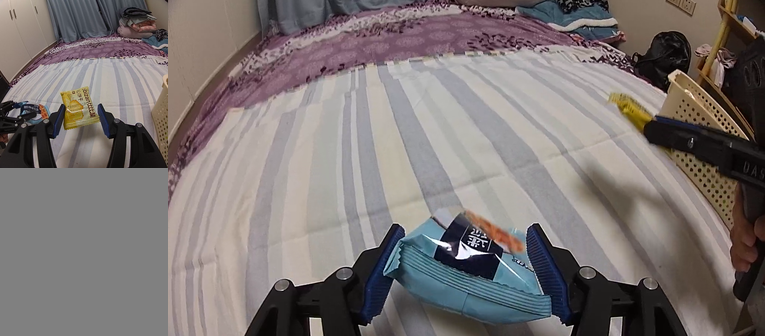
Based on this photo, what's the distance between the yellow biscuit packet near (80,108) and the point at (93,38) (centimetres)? Roughly 136.8cm.
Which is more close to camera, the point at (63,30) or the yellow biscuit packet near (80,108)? The yellow biscuit packet near (80,108).
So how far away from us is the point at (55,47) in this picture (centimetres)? Roughly 123.4cm.
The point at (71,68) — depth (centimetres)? Roughly 45.3cm.
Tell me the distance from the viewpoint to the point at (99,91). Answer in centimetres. Roughly 25.5cm.
